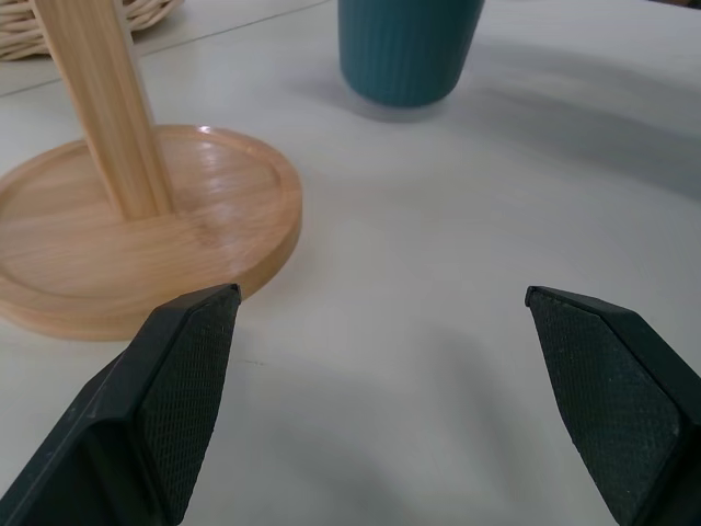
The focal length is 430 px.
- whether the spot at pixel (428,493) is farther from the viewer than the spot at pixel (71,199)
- no
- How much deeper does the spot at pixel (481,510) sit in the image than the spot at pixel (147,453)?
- 0.052 metres
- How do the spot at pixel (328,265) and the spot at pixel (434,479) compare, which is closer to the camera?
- the spot at pixel (434,479)
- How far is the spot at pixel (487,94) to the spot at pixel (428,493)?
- 0.271 metres
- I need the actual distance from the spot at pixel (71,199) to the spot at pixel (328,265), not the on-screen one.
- 0.113 metres
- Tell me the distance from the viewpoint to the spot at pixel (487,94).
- 0.303 metres
